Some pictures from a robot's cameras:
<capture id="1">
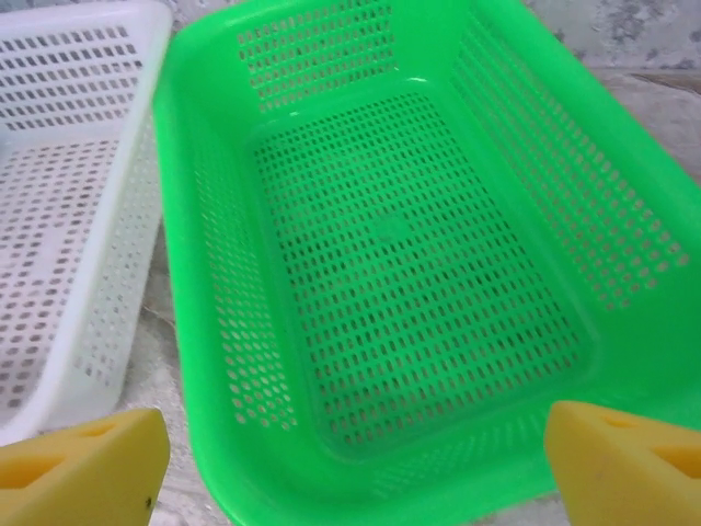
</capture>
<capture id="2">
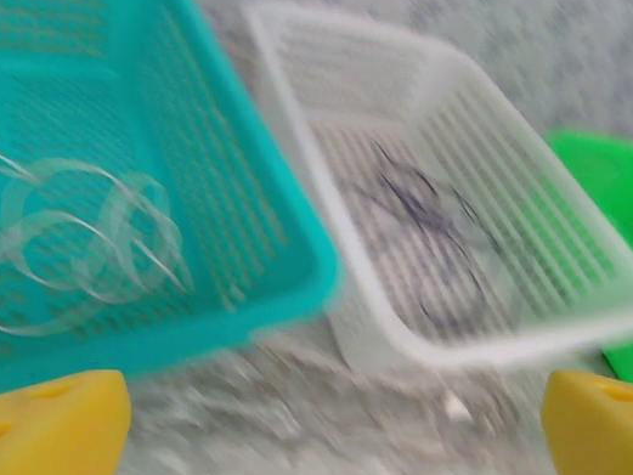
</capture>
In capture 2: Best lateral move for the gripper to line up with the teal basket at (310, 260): left.
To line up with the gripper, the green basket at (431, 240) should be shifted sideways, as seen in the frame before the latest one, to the left.
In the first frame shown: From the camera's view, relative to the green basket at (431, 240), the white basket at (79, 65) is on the left.
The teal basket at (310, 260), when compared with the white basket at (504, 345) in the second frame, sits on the left.
